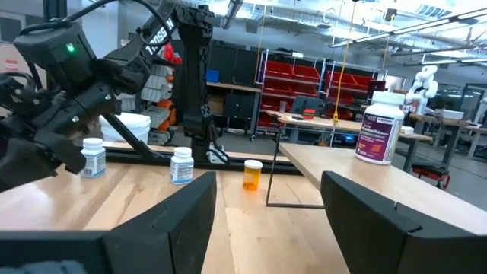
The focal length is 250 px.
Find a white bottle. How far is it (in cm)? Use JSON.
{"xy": [383, 114], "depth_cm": 42.5}
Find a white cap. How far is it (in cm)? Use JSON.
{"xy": [384, 97], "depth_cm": 43.0}
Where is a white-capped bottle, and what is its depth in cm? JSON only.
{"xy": [93, 149], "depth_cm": 54.8}
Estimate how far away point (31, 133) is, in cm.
30.9
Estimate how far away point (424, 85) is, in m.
2.89
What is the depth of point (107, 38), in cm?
438.7
